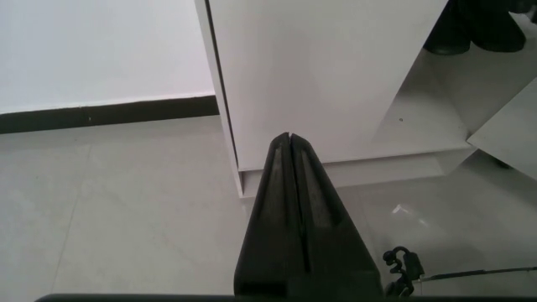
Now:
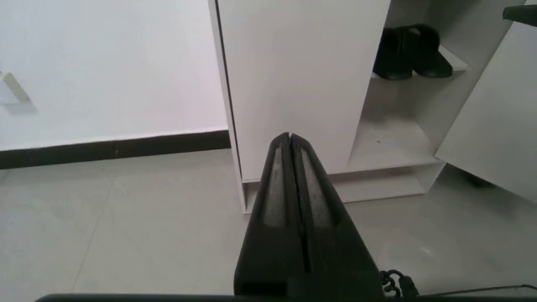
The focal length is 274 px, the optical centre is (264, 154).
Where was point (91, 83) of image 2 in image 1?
[42, 36]
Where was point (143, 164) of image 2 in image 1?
[122, 134]
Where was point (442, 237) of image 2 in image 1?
[458, 229]
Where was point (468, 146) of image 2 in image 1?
[514, 136]
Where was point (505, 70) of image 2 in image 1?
out of view
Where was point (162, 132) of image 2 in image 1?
[142, 96]
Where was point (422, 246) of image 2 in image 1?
[436, 238]
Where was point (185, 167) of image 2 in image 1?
[172, 138]
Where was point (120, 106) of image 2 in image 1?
[85, 67]
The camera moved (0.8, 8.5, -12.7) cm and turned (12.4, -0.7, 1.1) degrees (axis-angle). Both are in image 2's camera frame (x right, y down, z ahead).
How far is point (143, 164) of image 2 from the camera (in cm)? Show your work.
Match in image 1: (122, 134)
Lens distortion: small
Without the rotation = (122, 134) rotated by (-12.4, 0.7, -1.1) degrees = (125, 196)
Parallax in y = 196 - 164 = 32 px
Pixels from centre = 196 - 154 = 42 px
Depth = (focal length * move down - pixels from centre * move ahead) / parallax = (274 * 8.5 - 42 * (-12.7)) / 32 = (2329 - (-533.4)) / 32 = 2862.4 / 32 = 89.5 cm
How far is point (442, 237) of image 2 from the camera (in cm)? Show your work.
Match in image 1: (458, 229)
Lens distortion: small
Without the rotation = (458, 229) rotated by (-12.4, 0.7, -1.1) degrees = (483, 295)
Parallax in y = 295 - 237 = 58 px
Pixels from centre = 295 - 154 = 141 px
Depth = (focal length * move down - pixels from centre * move ahead) / parallax = (274 * 8.5 - 141 * (-12.7)) / 58 = (2329 - (-1790.7)) / 58 = 4119.7 / 58 = 71.0 cm
